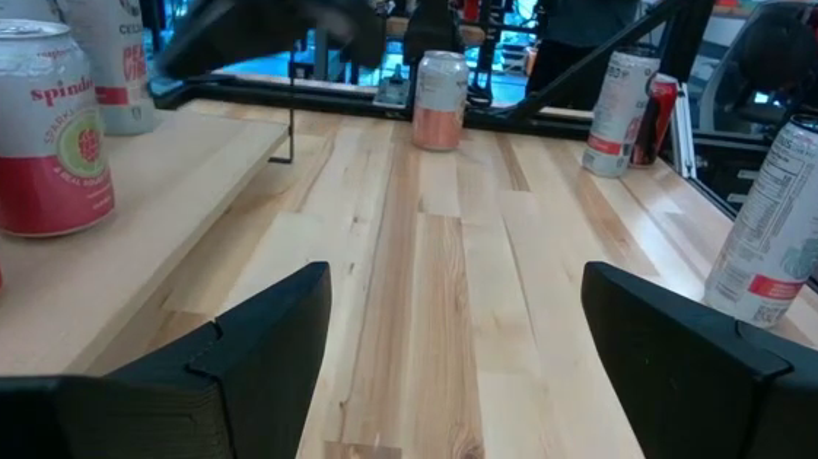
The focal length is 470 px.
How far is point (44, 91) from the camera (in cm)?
25.4
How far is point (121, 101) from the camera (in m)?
0.425
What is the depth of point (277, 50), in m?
0.296
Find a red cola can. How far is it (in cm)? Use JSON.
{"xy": [664, 86], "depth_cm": 59.4}
